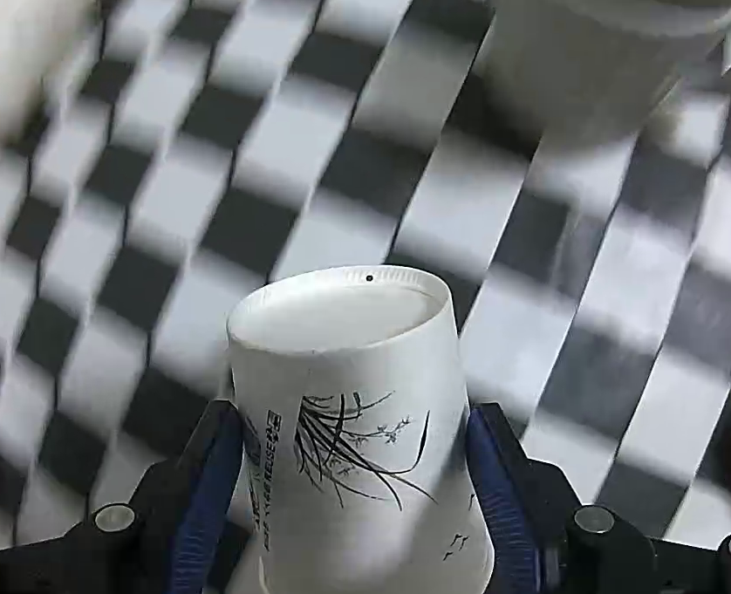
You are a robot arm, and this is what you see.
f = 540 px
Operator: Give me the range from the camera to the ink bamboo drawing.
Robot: It's 9.8 cm away.
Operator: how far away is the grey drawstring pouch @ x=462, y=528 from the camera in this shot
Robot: I can't answer that: there isn't a grey drawstring pouch in the photo.
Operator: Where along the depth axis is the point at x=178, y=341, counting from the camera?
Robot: 15.8 cm, roughly.
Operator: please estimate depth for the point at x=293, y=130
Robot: The depth is 16.1 cm.
